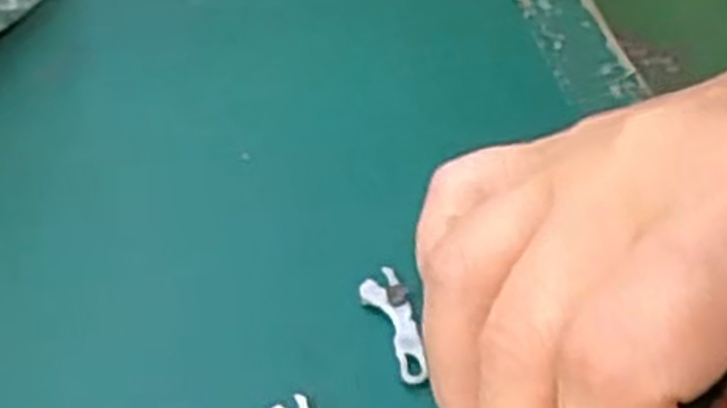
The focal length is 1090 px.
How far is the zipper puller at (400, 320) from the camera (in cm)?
24.9
